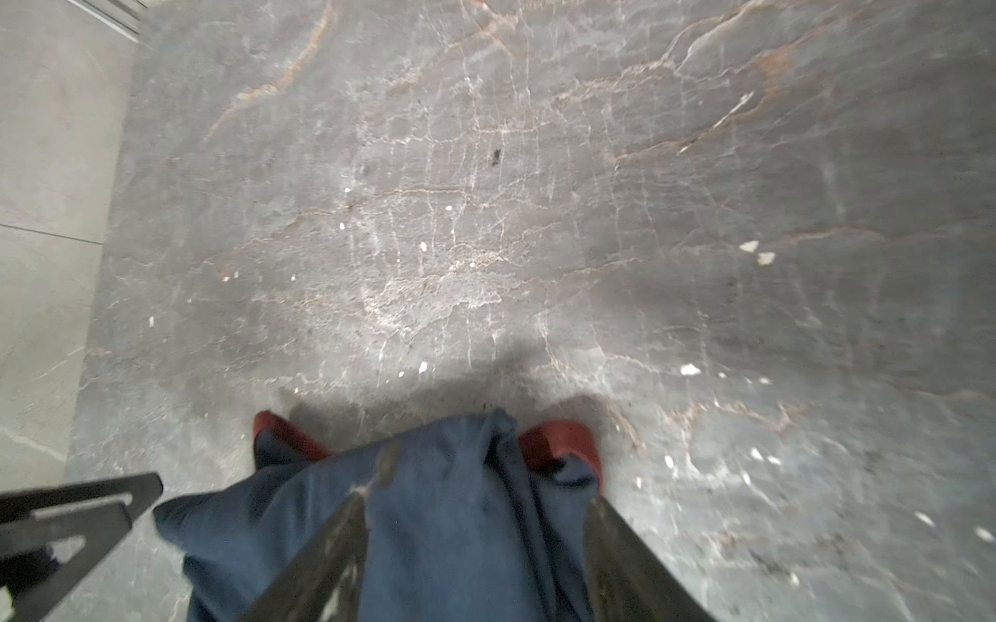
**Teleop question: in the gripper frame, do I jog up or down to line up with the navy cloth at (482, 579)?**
down

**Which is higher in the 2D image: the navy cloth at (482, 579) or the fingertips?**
the fingertips

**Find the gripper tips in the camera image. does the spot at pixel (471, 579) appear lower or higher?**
lower

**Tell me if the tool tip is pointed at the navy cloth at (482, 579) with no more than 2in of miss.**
no

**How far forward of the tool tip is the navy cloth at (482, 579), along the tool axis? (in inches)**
0.8in

